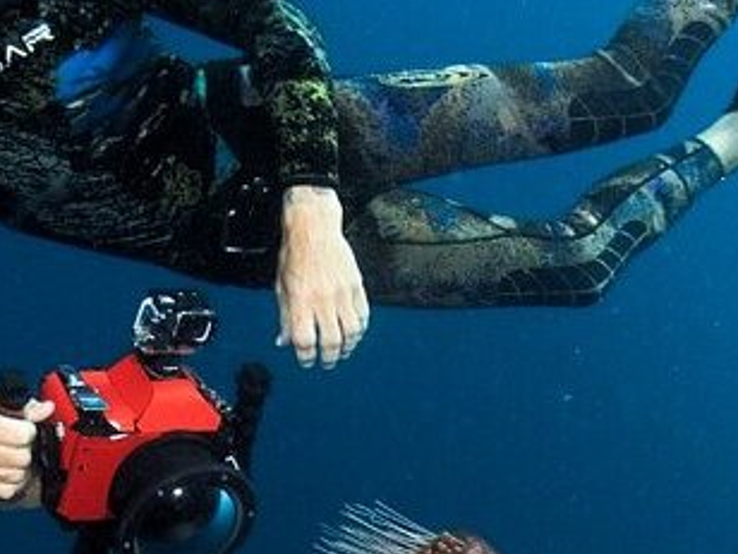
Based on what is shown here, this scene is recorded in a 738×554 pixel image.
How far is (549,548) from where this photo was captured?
14324 millimetres

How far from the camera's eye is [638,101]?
5.79m

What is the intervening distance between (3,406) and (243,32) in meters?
1.73

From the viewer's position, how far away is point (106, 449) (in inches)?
115

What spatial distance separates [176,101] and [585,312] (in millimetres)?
14711

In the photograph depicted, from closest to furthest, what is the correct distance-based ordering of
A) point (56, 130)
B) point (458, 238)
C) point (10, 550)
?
point (56, 130) < point (458, 238) < point (10, 550)

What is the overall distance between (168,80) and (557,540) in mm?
10683

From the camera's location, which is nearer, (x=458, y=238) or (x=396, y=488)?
(x=458, y=238)

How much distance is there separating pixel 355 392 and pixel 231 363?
4.87 ft

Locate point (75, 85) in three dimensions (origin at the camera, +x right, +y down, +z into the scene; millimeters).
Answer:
(-1056, -695, 4533)

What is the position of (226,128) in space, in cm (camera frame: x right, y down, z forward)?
(-58, -61, 522)

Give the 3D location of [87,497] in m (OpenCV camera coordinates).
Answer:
(-0.66, 0.52, 2.95)

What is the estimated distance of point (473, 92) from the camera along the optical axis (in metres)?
5.44

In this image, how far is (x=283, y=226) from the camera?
3.57 metres

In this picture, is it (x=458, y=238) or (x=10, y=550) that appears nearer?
(x=458, y=238)

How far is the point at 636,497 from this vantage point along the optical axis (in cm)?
1641

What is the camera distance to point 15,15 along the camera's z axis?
4351 millimetres

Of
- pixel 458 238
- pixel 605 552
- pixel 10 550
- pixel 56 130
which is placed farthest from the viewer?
pixel 605 552

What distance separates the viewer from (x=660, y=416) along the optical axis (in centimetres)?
1822

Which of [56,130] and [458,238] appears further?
[458,238]

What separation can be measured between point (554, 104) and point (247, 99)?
1.37 metres

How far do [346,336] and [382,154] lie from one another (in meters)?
1.94

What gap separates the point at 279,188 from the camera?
12.1 ft
